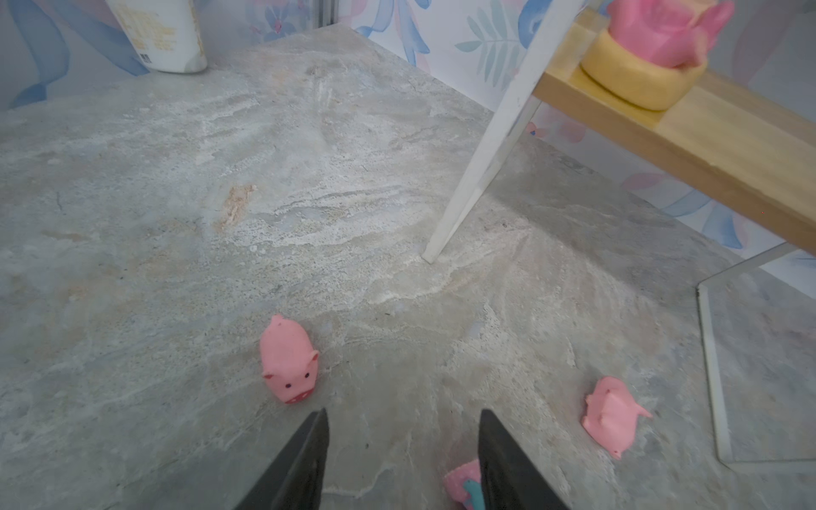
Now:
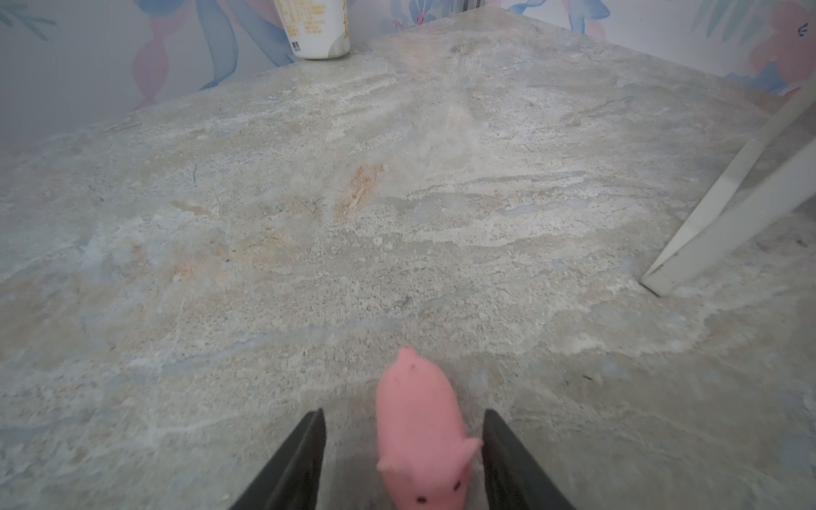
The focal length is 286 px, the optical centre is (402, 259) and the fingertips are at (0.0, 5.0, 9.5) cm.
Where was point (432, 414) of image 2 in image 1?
[292, 345]
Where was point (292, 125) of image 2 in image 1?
[158, 147]
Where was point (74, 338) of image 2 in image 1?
out of view
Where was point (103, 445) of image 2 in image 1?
[47, 425]
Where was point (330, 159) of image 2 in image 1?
[203, 181]
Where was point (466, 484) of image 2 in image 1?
[314, 376]
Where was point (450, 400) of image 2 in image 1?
[303, 336]
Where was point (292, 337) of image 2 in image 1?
[193, 325]
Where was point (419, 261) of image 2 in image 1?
[286, 260]
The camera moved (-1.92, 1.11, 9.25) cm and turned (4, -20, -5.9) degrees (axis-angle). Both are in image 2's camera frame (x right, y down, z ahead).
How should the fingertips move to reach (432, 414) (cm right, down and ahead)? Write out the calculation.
Match in image 1: (292, 345)
Lens distortion: small
Without the rotation = (292, 345) rotated by (-4, 20, 5.9) degrees = (387, 354)
Parallax in y = 354 - 414 = -60 px
Pixels from centre = 354 - 259 = 95 px
Depth = (focal length * move down - pixels from centre * move ahead) / parallax = (286 * 1.11 - 95 * 9.25) / (-60) = (317.46 - 878.75) / (-60) = -561.29 / (-60) = 9.4 cm
Right of the camera ~ 1.0 cm
Down from the camera ~ 4.8 cm
From the fingertips = (right, down, depth) - fingertips = (1.0, 4.8, 9.4) - (0.0, 5.0, 9.5) = (1.0, -0.2, -0.1) cm
Between the fingers? yes
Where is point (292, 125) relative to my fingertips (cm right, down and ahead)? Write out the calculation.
Match in image 1: (158, 147)
Lens distortion: small
Without the rotation = (158, 147) rotated by (-4, 20, 5.9) degrees = (307, 173)
Parallax in y = 173 - 125 = 48 px
Pixels from centre = 173 - 259 = -86 px
Depth = (focal length * move down - pixels from centre * move ahead) / parallax = (286 * 1.11 - (-86) * 9.25) / 48 = (317.46 - (-795.5)) / 48 = 1112.96 / 48 = 23.2 cm
Right of the camera ~ -8.9 cm
Down from the camera ~ -10.2 cm
From the fingertips = (right, down, depth) - fingertips = (-8.9, -10.2, 23.2) - (0.0, 5.0, 9.5) = (-8.9, -15.2, 13.7) cm
Between the fingers? no
